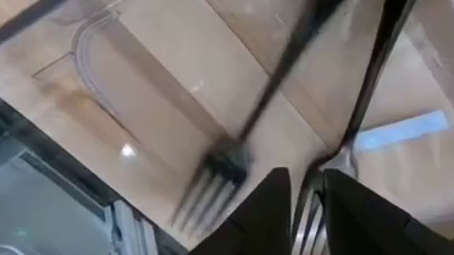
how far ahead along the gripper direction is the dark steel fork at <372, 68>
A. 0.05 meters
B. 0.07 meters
A

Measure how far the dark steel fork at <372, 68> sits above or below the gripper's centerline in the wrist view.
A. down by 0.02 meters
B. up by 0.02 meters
B

